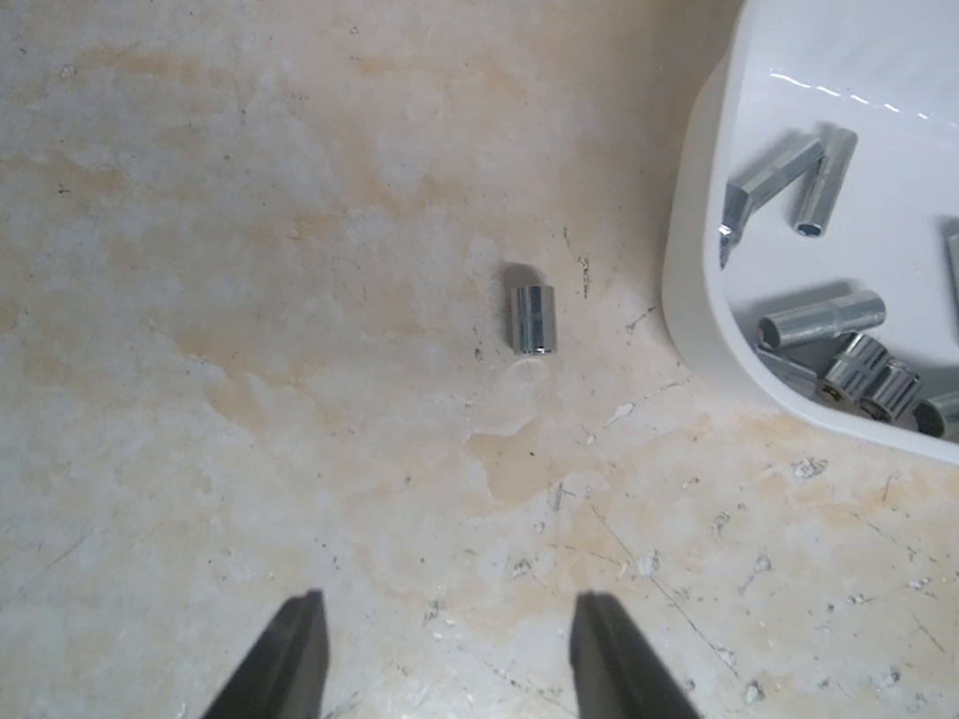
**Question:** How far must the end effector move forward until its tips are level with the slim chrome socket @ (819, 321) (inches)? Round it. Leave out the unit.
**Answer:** 6

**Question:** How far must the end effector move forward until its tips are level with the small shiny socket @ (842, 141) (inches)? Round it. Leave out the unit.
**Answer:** 8

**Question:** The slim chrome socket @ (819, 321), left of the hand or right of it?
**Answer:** right

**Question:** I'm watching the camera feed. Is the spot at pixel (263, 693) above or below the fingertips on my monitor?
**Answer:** below

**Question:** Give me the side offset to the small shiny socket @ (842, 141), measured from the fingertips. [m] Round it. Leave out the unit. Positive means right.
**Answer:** +0.17

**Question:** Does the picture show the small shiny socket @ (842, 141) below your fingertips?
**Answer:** no

